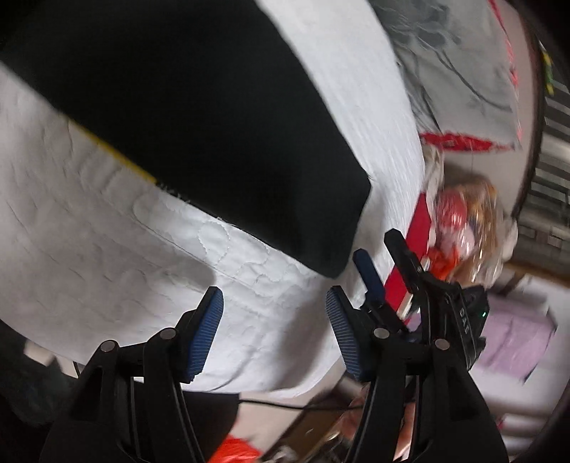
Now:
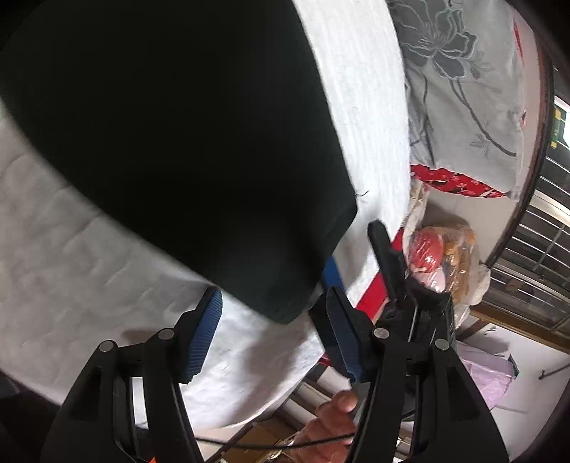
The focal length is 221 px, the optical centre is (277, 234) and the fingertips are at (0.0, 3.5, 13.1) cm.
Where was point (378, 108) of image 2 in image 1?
[376, 98]
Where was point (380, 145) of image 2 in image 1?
[384, 127]
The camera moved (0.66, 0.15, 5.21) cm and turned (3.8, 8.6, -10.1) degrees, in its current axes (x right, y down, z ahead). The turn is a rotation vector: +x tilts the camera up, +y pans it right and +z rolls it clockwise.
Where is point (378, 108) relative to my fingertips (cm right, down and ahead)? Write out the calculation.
In image 1: (376, 98)
Lens distortion: too large to triangulate
Depth by eye ≈ 18.7 cm
Right of the camera ≈ 10.7 cm
Down from the camera ≈ -13.3 cm
Offset = (right, down, depth) − fingertips = (10.7, -13.3, 18.7) − (0.0, 3.5, 13.1) = (10.7, -16.8, 5.6) cm
Would the fingertips close on that exact spot? no
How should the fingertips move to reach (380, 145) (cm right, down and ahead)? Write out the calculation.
In image 1: (384, 127)
Lens distortion: too large to triangulate
Depth by eye ≈ 21.4 cm
Right of the camera ≈ 11.6 cm
Down from the camera ≈ -10.1 cm
Offset = (right, down, depth) − fingertips = (11.6, -10.1, 21.4) − (0.0, 3.5, 13.1) = (11.6, -13.6, 8.3) cm
Would the fingertips close on that exact spot? no
